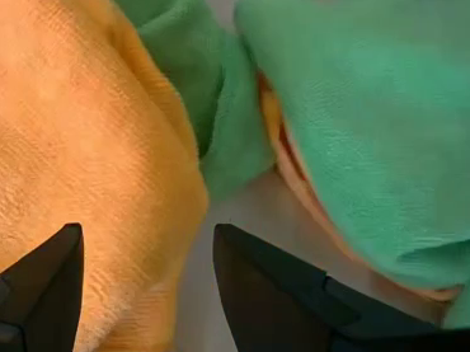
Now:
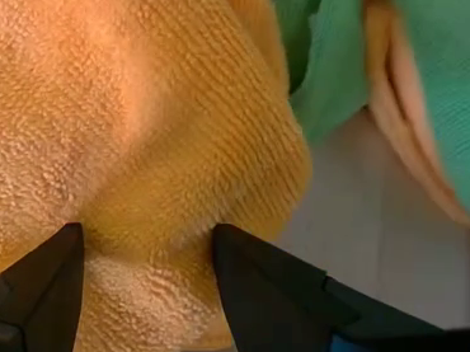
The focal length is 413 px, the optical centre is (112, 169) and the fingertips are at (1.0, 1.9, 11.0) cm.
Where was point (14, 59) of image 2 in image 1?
out of view
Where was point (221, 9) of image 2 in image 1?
[138, 91]
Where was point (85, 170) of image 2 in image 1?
[37, 192]
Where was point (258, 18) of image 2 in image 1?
[168, 102]
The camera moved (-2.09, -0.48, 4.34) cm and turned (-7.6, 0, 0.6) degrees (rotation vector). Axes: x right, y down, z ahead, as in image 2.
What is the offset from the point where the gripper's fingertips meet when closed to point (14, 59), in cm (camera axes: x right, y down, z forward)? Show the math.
Match in image 1: out of view, so can't triangulate
Estimated depth ≈ 9.6 cm
Right of the camera = (x − centre x) × depth / focal length = (14 − 112) × 9.6 / 413 = -2.3 cm
Down from the camera = (y − centre y) × depth / focal length = (59 − 169) × 9.6 / 413 = -2.6 cm
From the fingertips = (right, down, depth) − fingertips = (-2.3, -2.6, 9.6) − (1.0, 1.9, 11.0) = (-3.3, -4.5, -1.4) cm
Is that point where the fingertips would close? no
